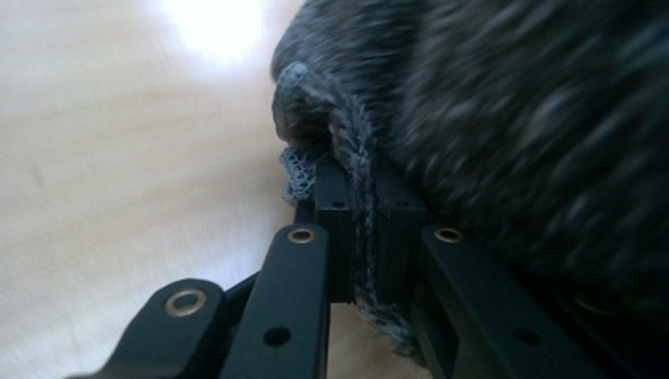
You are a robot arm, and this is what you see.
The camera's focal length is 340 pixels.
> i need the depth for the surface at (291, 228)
About 7.9 centimeters.
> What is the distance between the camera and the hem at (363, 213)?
Approximately 9.2 centimeters.
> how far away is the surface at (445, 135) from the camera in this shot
Estimated at 7.8 centimeters.
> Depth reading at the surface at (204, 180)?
16.1 centimeters or so.
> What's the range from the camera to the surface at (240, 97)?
Estimated at 19.1 centimeters.
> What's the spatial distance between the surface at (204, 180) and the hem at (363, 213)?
Just about 9.8 centimeters.
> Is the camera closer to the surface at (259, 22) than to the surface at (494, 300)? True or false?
false
